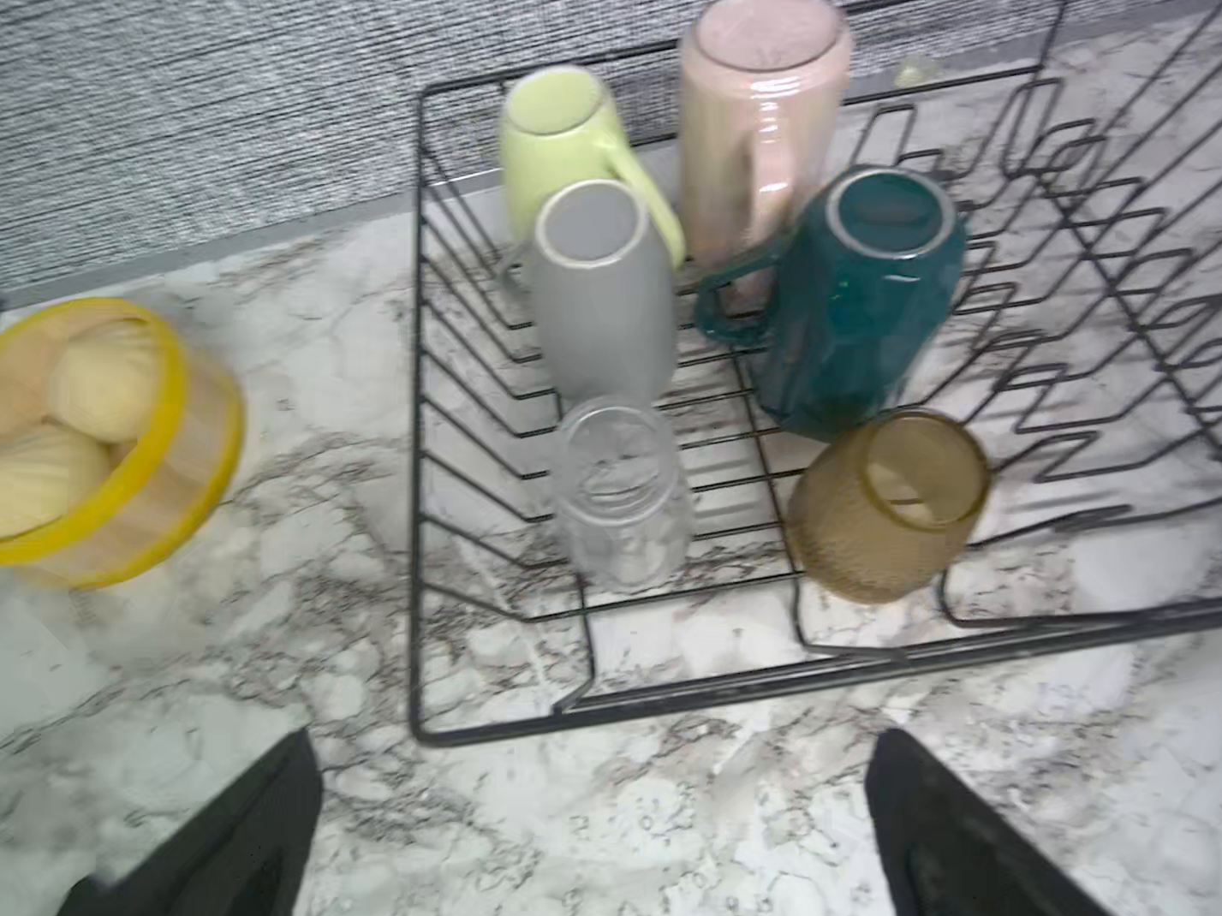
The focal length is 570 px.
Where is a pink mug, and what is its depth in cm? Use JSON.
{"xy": [770, 41], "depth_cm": 27.1}
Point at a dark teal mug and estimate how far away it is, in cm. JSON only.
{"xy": [867, 258], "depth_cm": 22.0}
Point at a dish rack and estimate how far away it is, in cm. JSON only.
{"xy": [1153, 358], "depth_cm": 33.2}
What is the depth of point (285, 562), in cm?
34.3
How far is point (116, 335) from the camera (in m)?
0.342
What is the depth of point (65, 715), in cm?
31.9
